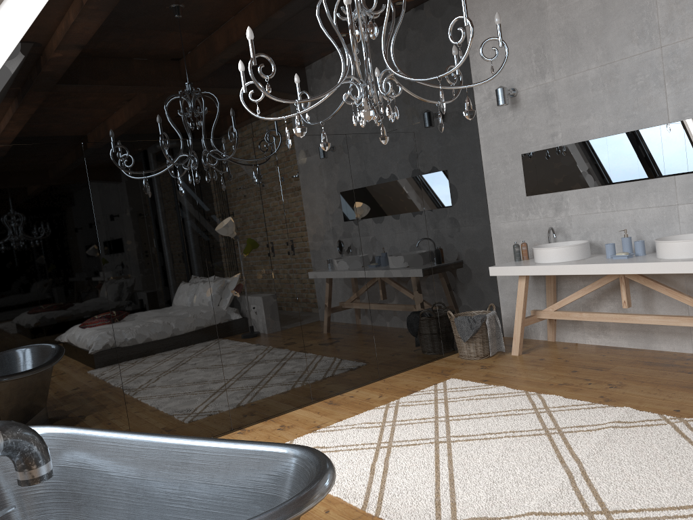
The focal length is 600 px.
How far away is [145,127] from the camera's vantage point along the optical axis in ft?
12.5

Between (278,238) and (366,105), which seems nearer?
(366,105)

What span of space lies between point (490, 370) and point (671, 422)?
5.30 feet

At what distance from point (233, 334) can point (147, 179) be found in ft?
3.84

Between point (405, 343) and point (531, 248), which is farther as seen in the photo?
point (531, 248)

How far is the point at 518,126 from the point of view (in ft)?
17.5

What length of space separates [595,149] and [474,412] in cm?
239

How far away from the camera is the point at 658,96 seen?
171 inches

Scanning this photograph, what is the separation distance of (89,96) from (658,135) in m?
3.90

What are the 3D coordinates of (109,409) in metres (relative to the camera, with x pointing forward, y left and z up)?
(3.63, 1.43, -0.91)

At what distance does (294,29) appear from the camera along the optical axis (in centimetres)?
450

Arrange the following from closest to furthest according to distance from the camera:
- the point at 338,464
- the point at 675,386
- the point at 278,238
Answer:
the point at 338,464, the point at 675,386, the point at 278,238

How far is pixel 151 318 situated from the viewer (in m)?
3.80

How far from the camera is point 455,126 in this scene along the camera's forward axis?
5.50m

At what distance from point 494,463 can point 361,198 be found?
8.02ft

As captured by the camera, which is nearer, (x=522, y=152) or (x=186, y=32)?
(x=186, y=32)

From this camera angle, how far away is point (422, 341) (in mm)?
5177

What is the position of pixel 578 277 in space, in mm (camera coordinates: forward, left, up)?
(5076, -1966, -146)

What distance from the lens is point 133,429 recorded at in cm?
371

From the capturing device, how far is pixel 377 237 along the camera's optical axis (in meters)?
4.91

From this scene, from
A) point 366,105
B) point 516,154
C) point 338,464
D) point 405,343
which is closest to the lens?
point 366,105

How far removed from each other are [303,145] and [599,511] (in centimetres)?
311

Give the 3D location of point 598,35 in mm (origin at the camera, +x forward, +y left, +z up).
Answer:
(4628, -1944, 1730)
